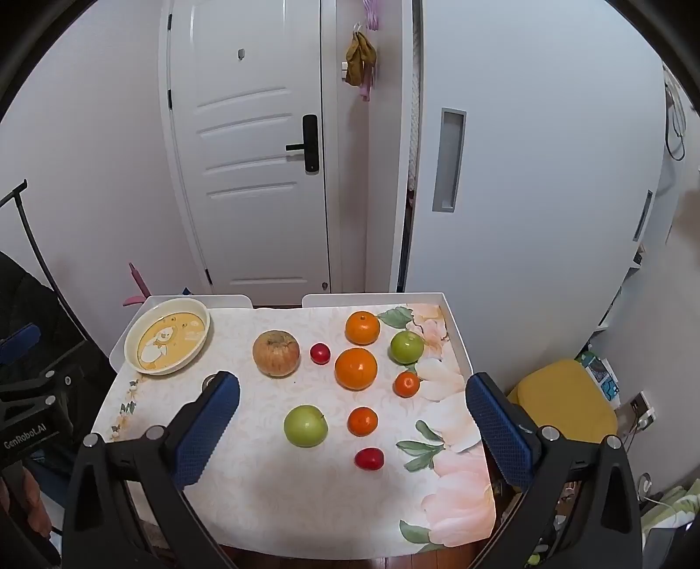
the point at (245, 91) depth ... 86.9 centimeters
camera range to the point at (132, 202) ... 81.4 centimeters
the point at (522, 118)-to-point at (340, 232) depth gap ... 100.9 centimeters
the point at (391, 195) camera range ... 52.2 centimeters
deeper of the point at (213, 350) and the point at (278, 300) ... the point at (278, 300)
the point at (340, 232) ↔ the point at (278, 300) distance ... 60.5 centimeters
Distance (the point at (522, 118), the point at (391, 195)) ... 32.5 centimeters
